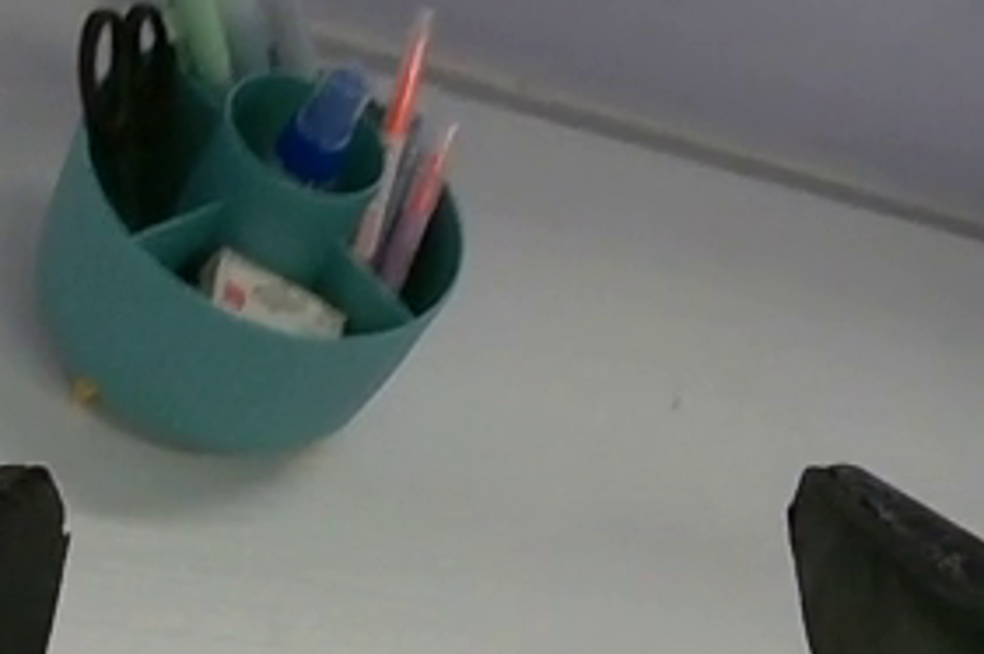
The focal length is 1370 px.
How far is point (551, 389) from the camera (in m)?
0.64
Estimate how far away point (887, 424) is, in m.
0.75
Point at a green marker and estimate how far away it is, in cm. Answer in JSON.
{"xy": [201, 22], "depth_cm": 50.3}
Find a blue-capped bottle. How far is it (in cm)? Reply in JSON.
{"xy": [327, 131], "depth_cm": 47.8}
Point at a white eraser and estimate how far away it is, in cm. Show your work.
Location: (274, 302)
Edges: (209, 269), (335, 338)
Size in pixels = √((335 − 209)² + (338 − 269)²) = 144 px
Physical size ≈ 5.1 cm
Distance from the camera = focal length × physical size / size in pixels = 1370 × 5.1 / 144 = 48.5 cm
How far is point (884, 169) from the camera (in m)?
0.92
